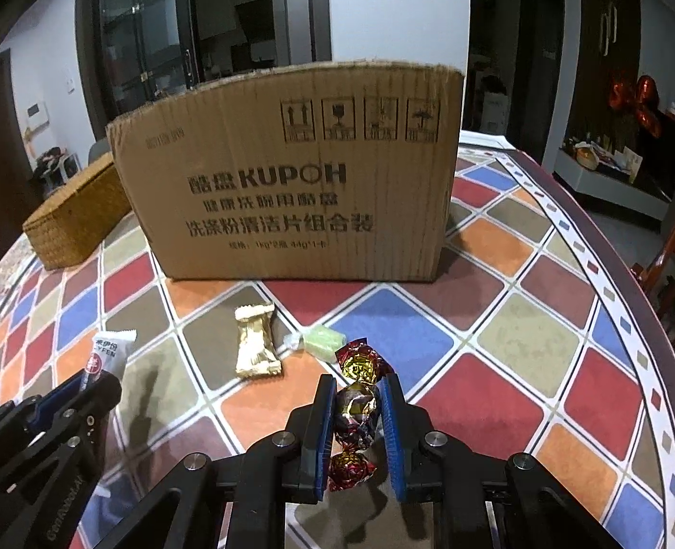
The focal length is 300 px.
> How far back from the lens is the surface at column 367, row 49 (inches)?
40 inches.
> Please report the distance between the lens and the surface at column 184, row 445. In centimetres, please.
14 centimetres.
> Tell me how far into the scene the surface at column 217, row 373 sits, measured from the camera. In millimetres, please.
173 millimetres.
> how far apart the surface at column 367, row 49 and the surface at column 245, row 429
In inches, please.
54 inches.
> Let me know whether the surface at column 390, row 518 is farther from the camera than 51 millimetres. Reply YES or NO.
YES.
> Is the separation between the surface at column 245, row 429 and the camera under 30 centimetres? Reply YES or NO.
YES.
